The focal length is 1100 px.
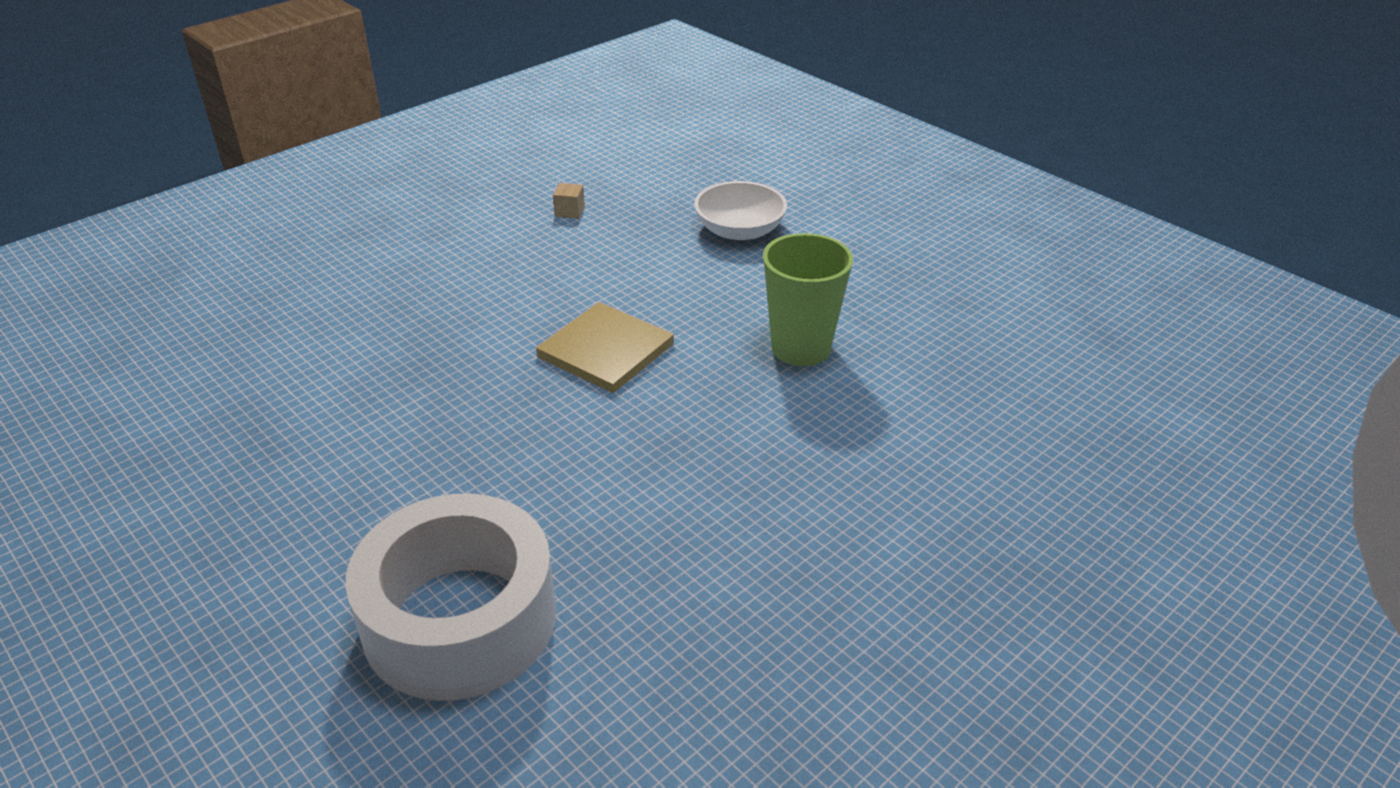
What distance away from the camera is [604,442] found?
0.76 m

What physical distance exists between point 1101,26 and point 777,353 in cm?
265.9

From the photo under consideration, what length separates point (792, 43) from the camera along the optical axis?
116.56 inches

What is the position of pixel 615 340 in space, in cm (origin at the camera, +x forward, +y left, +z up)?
(83.7, 6.4, 4.1)

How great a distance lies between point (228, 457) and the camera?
2.458 ft

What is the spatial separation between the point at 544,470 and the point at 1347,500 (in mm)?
530

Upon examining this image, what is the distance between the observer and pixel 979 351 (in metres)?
0.84

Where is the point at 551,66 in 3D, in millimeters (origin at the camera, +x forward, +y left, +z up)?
(1257, 170, 375)

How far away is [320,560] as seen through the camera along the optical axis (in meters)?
0.68

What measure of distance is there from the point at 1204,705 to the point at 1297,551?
14.9 cm

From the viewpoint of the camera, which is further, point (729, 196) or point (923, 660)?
point (729, 196)

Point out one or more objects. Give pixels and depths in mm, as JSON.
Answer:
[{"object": "bowl", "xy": [740, 209], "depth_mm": 998}, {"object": "tile", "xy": [605, 346], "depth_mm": 831}]

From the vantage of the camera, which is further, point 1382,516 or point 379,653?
point 379,653

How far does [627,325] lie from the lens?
85.2 centimetres

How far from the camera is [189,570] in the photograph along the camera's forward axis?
0.67 meters

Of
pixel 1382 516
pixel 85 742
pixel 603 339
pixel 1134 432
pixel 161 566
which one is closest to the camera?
pixel 1382 516

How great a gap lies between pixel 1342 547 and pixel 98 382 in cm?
86.3

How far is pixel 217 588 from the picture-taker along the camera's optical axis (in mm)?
660
